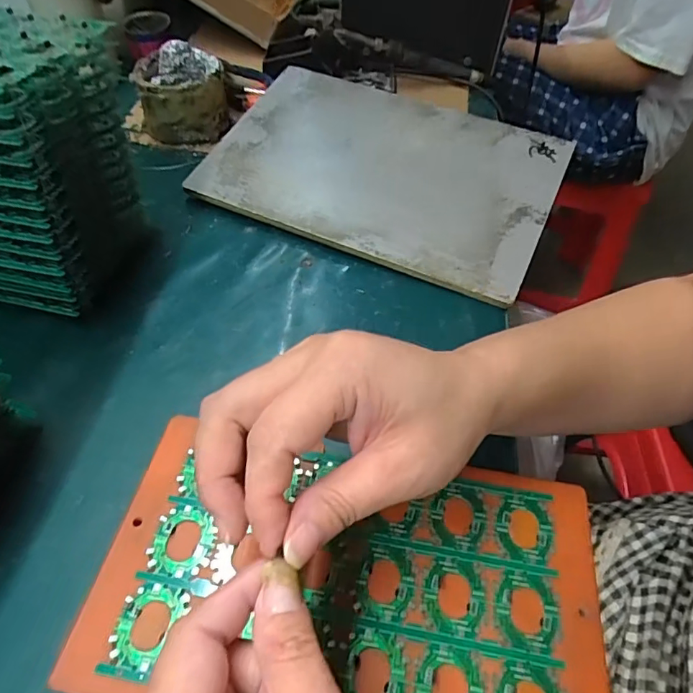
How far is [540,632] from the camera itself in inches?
9.25

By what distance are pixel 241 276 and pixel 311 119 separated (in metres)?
0.186

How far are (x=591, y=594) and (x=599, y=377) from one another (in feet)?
0.354

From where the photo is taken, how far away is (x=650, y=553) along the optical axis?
1.001 ft

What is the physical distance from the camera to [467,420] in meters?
0.206

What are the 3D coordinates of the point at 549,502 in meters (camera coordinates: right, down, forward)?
(0.109, 0.084, 0.273)

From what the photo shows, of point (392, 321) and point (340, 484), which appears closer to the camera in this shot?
point (340, 484)

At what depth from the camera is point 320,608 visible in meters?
0.239

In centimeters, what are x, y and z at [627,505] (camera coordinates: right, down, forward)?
(21.4, 12.1, 38.7)

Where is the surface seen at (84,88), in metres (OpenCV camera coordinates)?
(-0.165, -0.163, 0.320)

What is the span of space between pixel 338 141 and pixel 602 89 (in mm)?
689

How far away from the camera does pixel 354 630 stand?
0.766ft

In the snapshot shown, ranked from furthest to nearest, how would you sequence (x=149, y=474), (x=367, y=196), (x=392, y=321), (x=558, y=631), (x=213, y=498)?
(x=367, y=196) > (x=392, y=321) > (x=149, y=474) > (x=558, y=631) > (x=213, y=498)

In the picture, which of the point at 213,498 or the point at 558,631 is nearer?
the point at 213,498

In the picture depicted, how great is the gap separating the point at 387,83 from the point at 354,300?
13.23 inches

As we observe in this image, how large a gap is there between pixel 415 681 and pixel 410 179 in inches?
14.67

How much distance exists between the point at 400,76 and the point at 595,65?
44.2 centimetres

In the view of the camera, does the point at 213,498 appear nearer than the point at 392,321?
Yes

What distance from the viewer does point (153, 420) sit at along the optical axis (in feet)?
1.052

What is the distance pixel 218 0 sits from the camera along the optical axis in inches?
22.76

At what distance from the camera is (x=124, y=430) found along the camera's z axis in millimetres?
316

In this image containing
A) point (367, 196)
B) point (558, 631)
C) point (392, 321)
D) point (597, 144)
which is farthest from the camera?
point (597, 144)

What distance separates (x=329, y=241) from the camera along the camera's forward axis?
41.7cm
